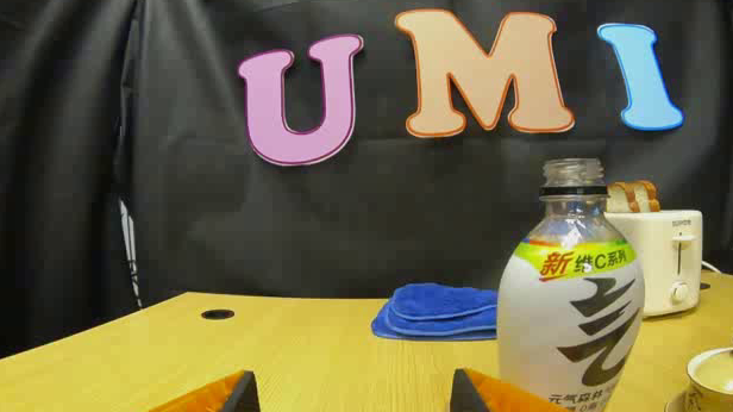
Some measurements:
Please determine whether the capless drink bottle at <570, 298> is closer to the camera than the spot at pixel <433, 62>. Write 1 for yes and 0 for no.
1
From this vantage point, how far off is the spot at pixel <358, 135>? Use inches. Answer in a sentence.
The spot at pixel <358, 135> has a depth from the camera of 28.4 inches.
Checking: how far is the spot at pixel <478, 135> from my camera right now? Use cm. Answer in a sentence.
Along the camera's viewing axis, the spot at pixel <478, 135> is 69.5 centimetres out.
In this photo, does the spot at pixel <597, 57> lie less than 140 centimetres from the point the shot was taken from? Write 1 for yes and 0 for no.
1
